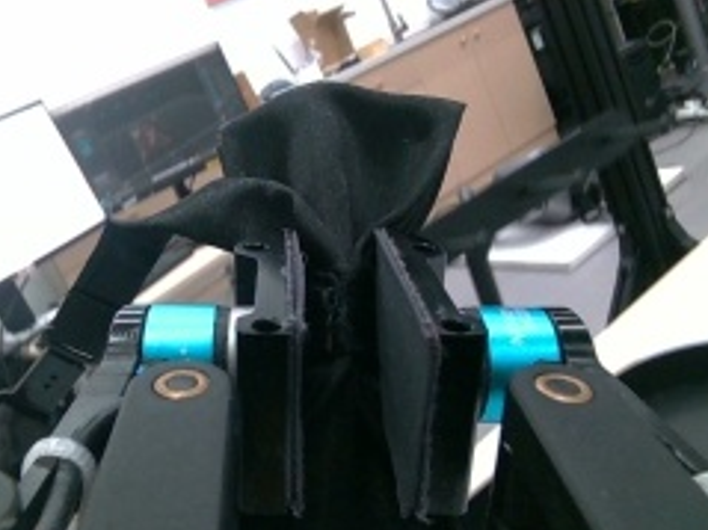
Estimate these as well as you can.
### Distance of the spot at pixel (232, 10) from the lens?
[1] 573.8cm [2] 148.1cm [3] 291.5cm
[3]

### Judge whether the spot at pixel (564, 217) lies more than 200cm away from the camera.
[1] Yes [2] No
[1]

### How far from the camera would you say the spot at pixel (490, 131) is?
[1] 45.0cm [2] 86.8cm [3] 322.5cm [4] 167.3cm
[3]

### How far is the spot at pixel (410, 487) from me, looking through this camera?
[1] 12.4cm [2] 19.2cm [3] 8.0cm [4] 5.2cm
[3]

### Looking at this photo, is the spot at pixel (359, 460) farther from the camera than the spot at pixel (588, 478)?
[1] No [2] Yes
[2]

